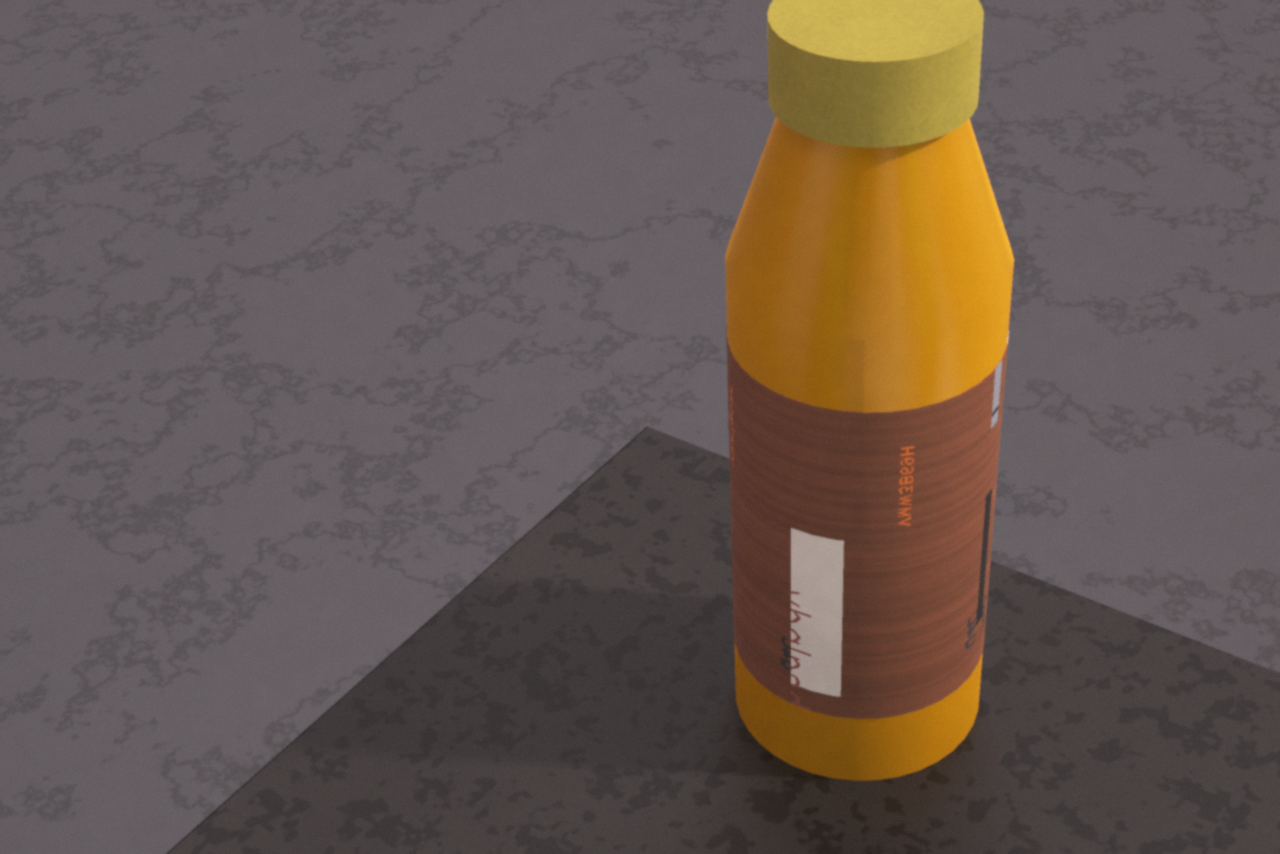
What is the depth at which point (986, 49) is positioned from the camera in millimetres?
2458

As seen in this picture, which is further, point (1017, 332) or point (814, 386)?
point (1017, 332)

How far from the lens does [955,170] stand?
0.279 meters

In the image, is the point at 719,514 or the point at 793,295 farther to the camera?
the point at 719,514

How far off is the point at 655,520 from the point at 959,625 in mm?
88

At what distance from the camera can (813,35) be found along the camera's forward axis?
0.888ft

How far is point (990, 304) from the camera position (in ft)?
0.944

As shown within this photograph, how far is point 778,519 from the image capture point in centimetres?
31.0

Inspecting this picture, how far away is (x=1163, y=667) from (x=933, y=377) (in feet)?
0.325

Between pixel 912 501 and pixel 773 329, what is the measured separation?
0.118 feet

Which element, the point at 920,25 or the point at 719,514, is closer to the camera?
the point at 920,25

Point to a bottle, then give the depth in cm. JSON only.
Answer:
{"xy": [865, 389], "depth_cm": 28.8}

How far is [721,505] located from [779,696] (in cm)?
7.2

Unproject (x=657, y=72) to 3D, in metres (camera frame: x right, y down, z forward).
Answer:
(0.022, -0.440, 2.449)

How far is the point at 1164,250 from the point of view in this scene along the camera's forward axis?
81.51 inches

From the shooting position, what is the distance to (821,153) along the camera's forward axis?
0.276 meters

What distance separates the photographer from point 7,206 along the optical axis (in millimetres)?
2258

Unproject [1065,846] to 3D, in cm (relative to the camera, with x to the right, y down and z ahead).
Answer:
(7.0, 6.9, 32.4)
